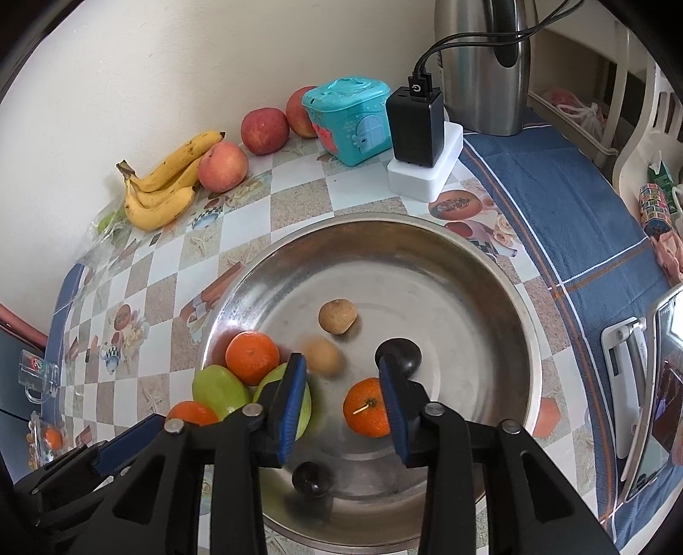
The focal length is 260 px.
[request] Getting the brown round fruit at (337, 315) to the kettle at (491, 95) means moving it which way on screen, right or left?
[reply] Right.
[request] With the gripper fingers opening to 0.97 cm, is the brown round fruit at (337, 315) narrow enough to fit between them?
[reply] No.
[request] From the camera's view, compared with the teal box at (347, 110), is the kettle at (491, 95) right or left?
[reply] Right.
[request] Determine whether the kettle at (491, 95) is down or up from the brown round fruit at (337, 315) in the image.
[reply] Up.
